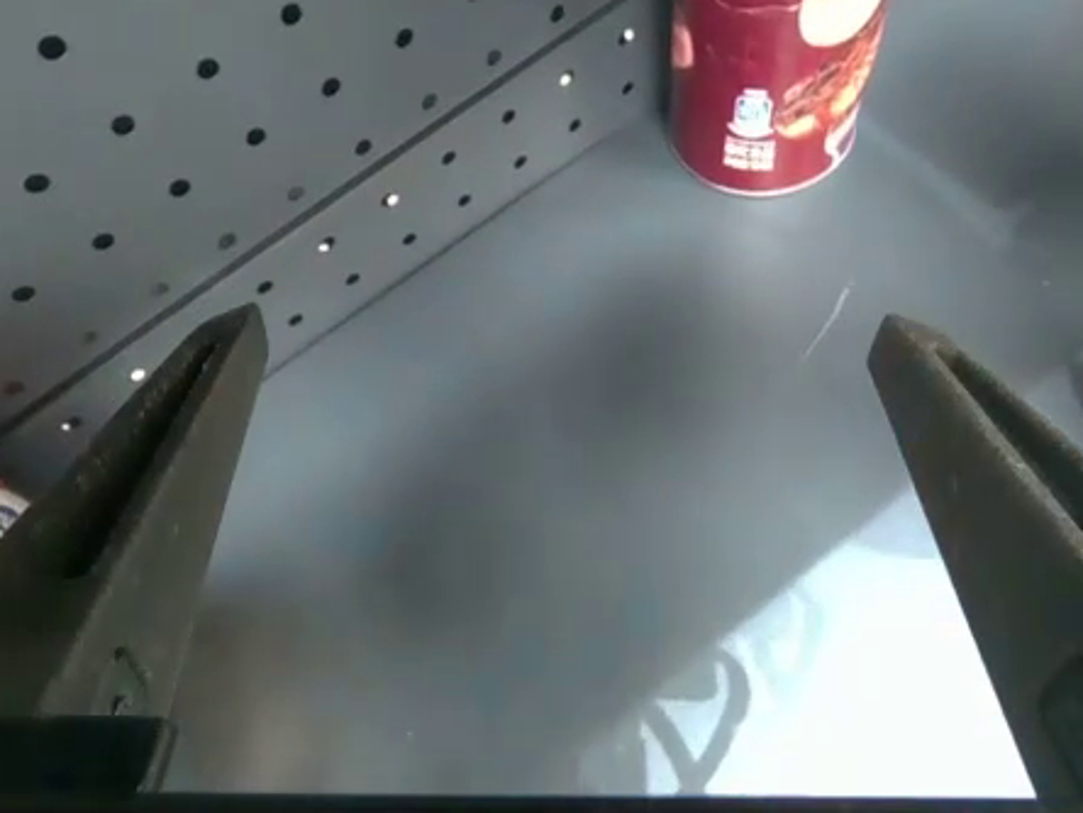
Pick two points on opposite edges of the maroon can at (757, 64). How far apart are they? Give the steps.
Physical size ~ 5.8 cm
Edge pixels: (674, 64), (872, 64)
Size in pixels = 872 - 674 = 198 px
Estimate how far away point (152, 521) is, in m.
0.086
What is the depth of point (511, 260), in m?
0.289
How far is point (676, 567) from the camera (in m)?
0.236
